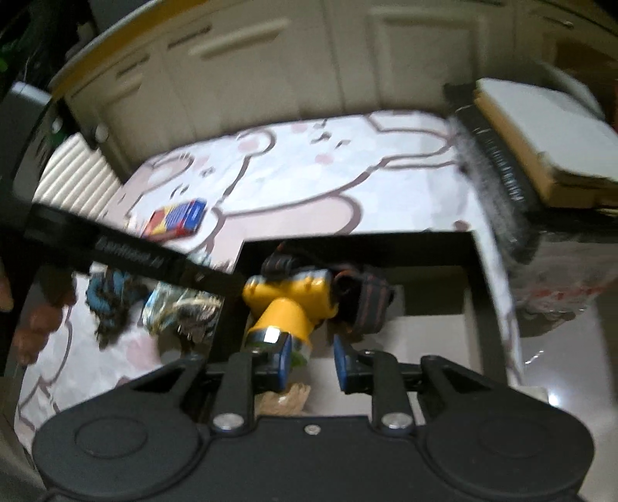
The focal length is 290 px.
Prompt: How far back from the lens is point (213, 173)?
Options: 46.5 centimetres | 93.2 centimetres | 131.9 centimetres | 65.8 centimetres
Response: 46.5 centimetres

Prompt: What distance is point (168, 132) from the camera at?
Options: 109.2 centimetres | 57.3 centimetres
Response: 57.3 centimetres

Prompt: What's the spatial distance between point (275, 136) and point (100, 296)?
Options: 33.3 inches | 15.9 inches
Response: 15.9 inches

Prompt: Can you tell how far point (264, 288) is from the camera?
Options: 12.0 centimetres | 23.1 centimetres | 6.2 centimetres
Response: 23.1 centimetres

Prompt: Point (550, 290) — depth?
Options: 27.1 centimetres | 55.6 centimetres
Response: 27.1 centimetres

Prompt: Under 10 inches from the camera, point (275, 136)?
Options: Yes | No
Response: No

